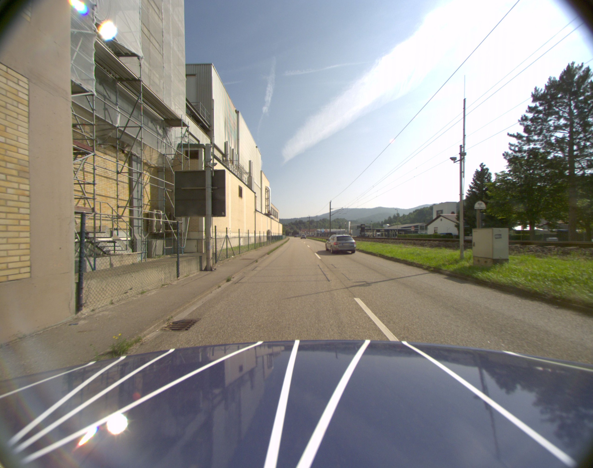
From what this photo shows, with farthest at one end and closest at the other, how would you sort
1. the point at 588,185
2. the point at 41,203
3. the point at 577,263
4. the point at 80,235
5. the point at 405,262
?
1. the point at 588,185
2. the point at 405,262
3. the point at 577,263
4. the point at 80,235
5. the point at 41,203

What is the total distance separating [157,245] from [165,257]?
0.89m

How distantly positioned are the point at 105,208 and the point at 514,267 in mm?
16272

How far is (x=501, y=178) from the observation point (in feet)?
85.9

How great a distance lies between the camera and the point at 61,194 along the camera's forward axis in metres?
3.51

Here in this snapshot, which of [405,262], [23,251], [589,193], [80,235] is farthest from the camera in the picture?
[589,193]

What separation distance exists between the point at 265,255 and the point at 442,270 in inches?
464

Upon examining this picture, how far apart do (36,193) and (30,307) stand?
1711mm

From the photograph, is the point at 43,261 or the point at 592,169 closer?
the point at 43,261

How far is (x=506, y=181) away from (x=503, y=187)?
178 inches

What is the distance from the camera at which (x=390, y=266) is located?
34.1 feet

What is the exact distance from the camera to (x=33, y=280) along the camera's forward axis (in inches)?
123

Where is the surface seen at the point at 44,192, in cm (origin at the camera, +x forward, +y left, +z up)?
(328, 398, 70)

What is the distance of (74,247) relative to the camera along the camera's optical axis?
12.1 ft

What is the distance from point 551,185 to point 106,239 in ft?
129

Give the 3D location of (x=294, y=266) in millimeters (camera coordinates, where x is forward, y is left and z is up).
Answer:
(10971, 167, -1582)

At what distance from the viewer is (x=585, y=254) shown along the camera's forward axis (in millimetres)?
6851

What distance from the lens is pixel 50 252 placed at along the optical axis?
3342mm

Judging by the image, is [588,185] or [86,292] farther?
[588,185]

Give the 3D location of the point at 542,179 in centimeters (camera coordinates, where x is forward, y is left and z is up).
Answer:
(1894, -2224, 512)

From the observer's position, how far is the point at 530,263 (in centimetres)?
699

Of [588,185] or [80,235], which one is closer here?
[80,235]

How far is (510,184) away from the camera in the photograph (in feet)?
75.8
